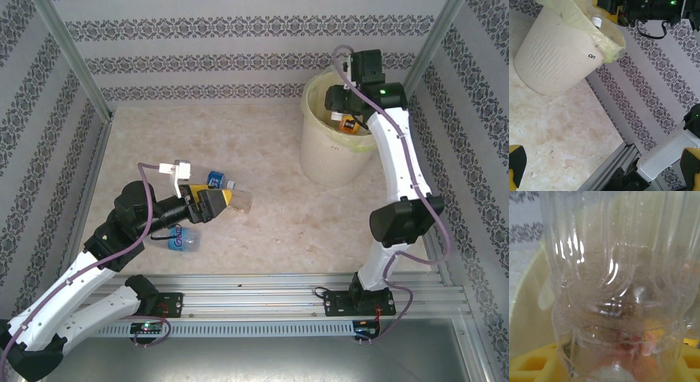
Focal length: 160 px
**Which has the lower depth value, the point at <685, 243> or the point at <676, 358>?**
point at <676, 358>

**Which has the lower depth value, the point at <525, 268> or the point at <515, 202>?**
point at <515, 202>

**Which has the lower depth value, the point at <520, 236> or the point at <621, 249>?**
point at <621, 249>

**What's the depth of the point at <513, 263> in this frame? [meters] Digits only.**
0.525

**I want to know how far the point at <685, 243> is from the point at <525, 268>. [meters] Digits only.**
0.481

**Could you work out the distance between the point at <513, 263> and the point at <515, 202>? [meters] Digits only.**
0.215

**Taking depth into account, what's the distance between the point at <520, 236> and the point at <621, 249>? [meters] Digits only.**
0.410

